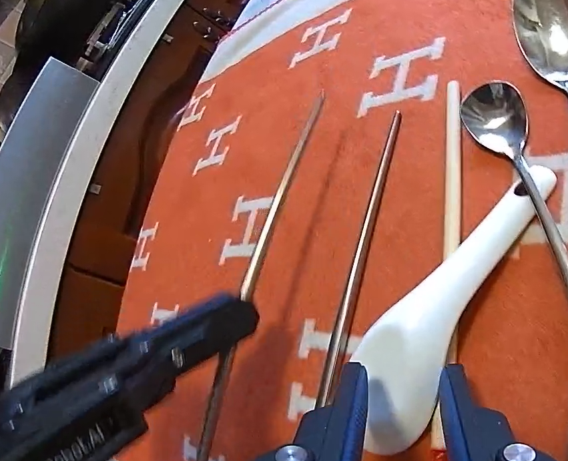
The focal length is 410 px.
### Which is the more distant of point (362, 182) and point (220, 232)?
Of the two, point (362, 182) and point (220, 232), the farther is point (220, 232).

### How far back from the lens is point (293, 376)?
The range from the camera to point (293, 376) is 17.7 cm.

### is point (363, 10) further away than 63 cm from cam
No

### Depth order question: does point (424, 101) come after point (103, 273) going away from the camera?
No

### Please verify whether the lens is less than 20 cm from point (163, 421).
No

